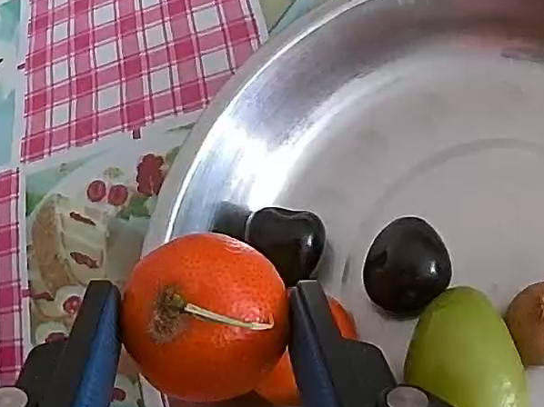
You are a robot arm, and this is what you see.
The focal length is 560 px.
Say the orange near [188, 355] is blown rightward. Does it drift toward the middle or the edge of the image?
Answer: The middle
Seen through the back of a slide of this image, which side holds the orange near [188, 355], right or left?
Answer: Right
